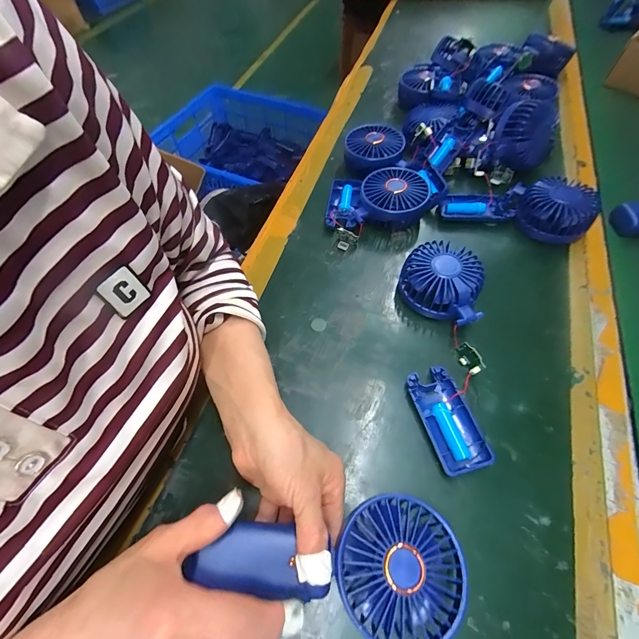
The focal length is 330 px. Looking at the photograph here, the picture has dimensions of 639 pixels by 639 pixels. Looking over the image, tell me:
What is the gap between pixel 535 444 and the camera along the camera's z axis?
296 mm

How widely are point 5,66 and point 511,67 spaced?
72.2 cm

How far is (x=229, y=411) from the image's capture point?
0.26 meters

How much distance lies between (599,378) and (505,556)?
194 millimetres

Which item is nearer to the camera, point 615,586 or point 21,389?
point 21,389

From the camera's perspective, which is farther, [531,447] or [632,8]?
[632,8]

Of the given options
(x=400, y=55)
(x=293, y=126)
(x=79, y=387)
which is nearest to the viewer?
(x=79, y=387)

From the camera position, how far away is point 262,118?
1.41 meters

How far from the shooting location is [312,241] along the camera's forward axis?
1.429 ft

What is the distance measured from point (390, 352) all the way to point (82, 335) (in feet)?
0.88

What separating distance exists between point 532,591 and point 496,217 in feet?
1.30

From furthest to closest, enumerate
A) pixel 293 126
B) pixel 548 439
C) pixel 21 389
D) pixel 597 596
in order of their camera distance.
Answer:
1. pixel 293 126
2. pixel 548 439
3. pixel 597 596
4. pixel 21 389

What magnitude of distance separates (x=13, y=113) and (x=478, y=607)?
15.79 inches

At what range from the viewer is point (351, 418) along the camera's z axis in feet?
1.03

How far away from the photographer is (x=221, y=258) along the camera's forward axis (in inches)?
12.84

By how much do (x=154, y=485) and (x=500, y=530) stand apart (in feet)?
0.95

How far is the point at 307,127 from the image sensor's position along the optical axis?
1.22 m

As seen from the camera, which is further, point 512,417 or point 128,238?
point 512,417

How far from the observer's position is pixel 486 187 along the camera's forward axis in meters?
0.45

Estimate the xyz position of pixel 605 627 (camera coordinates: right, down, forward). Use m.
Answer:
(0.202, 0.217, 0.230)

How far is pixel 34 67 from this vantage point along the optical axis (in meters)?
0.14

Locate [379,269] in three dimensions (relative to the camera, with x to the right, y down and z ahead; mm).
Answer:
(75, -62, 408)

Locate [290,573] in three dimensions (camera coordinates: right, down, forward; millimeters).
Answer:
(-19, 165, 213)
